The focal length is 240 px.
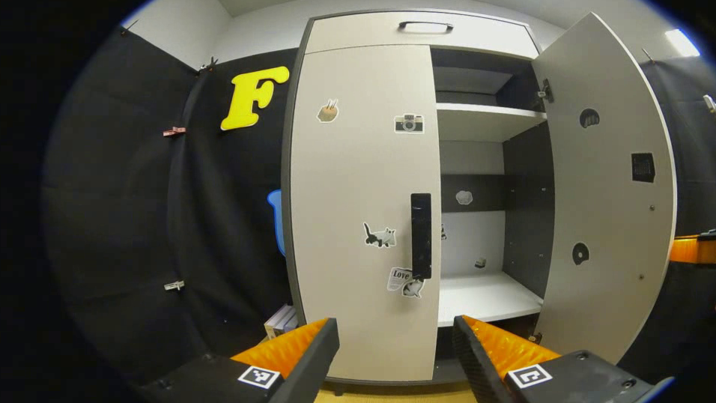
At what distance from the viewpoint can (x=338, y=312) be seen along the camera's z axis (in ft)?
1.344

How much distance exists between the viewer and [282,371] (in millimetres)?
80

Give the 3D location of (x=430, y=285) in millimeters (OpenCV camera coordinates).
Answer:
(122, 167, 378)

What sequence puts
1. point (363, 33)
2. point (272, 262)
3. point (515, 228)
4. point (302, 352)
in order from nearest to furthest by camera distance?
point (302, 352) < point (363, 33) < point (515, 228) < point (272, 262)

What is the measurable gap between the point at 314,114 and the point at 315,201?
17.8 centimetres

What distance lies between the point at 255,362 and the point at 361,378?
0.509 meters

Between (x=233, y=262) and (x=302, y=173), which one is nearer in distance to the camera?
(x=302, y=173)

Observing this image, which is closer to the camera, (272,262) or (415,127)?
(415,127)

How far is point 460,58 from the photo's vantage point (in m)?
0.402

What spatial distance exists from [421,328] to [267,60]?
1.227 meters

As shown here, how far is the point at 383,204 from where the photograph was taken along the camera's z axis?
0.388 metres

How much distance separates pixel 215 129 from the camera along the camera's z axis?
0.843 meters

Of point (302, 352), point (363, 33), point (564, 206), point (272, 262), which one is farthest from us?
point (272, 262)

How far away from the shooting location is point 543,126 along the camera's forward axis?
371 mm

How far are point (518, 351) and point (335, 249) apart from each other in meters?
0.348

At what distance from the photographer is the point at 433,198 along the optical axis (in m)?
0.374

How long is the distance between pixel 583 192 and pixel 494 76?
16.47 inches

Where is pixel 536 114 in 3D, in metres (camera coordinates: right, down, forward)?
(0.353, -0.210, 0.357)

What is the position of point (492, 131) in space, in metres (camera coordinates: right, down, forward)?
(0.327, -0.203, 0.504)

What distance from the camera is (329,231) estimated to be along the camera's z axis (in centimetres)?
40.4

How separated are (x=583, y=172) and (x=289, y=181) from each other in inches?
19.48

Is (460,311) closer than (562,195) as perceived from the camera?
No

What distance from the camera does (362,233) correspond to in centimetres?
39.5
